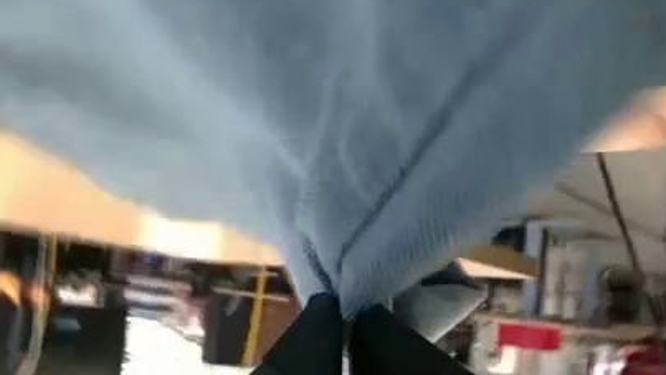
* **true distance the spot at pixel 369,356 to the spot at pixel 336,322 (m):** 0.01
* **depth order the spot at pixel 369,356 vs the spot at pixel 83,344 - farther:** spot at pixel 83,344
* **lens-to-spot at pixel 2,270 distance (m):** 2.71
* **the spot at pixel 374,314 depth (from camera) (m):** 0.09
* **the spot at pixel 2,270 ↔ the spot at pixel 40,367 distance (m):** 0.57
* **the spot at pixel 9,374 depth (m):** 2.68
